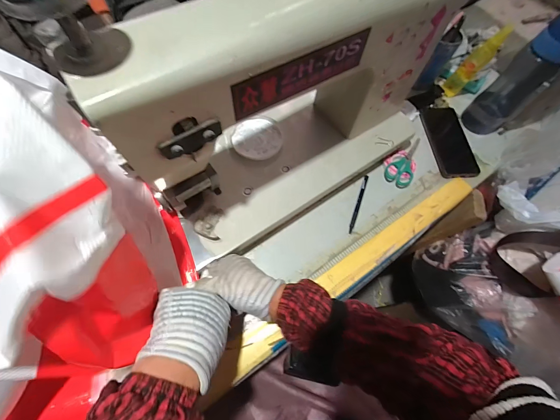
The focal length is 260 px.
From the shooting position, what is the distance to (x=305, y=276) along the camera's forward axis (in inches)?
16.72

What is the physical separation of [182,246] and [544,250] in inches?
24.50

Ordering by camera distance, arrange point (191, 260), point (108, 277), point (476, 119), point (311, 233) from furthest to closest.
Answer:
point (476, 119) → point (311, 233) → point (191, 260) → point (108, 277)

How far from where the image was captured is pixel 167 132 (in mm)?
229

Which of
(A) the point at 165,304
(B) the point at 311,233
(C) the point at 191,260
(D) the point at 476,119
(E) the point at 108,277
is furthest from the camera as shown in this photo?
(D) the point at 476,119

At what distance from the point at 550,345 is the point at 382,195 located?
14.45 inches

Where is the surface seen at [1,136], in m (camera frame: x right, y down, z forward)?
(-0.177, -0.047, 0.166)

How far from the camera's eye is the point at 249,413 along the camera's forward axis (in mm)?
469

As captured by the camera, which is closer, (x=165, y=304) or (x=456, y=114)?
(x=165, y=304)

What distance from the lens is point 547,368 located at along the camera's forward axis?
0.461 m

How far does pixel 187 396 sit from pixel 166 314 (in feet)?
0.256

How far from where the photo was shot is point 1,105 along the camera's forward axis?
17.1 centimetres

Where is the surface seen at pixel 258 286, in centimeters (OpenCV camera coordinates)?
(-2.7, 9.5, 32.6)

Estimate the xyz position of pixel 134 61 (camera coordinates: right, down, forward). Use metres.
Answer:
(-0.106, -0.108, 0.191)

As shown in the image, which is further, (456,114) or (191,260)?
(456,114)

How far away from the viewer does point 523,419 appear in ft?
0.639

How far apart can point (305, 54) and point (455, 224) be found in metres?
0.489

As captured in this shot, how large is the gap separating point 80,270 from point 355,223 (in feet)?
1.304

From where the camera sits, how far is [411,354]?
262 millimetres

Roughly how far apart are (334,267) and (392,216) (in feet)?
0.487

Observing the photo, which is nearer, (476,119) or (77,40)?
(77,40)

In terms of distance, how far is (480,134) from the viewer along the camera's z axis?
22.49 inches

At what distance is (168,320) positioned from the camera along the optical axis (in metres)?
0.262
